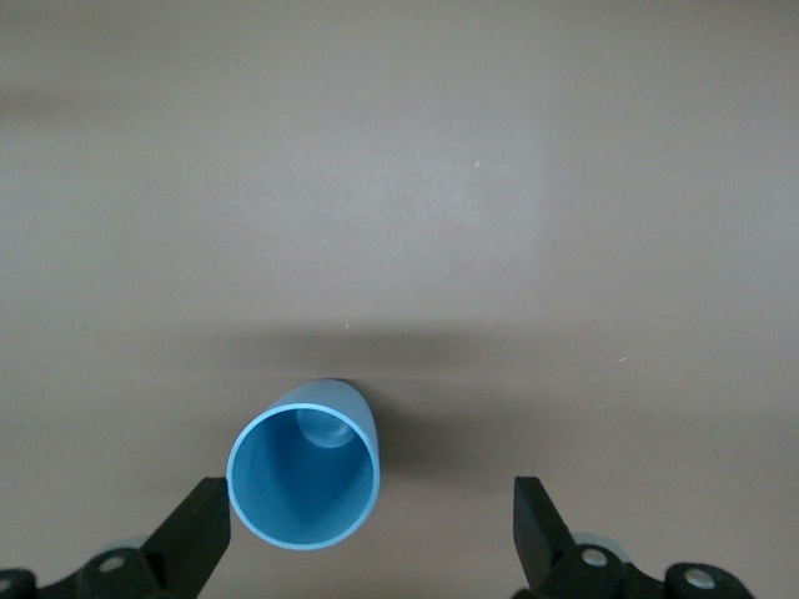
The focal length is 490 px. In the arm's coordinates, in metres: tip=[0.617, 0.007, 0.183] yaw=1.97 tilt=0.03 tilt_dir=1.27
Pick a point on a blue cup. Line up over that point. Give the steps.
Blue cup: pixel (303, 464)
Going straight down, the gripper lands at: (383, 363)
Gap right in the picture ≈ -0.057 m
Gap up in the picture ≈ -0.065 m
Picture right, in the arm's axes = (cos(yaw), sin(yaw)) = (cos(1.97), sin(1.97)) = (-0.389, 0.921)
Picture up, in the arm's axes = (-sin(yaw), cos(yaw)) = (-0.921, -0.389)
Move = gap right × picture right + gap up × picture up = -0.057 × (-0.389, 0.921) + (-0.065) × (-0.921, -0.389) = (0.082, -0.027) m
Target = tip + move = (0.617, 0.007) + (0.082, -0.027) = (0.699, -0.020) m
Length of the move = √(0.082² + (-0.027)²) = 0.086 m
Lined up to begin with (within 0.02 m)? 0.086 ≥ 0.02, so no
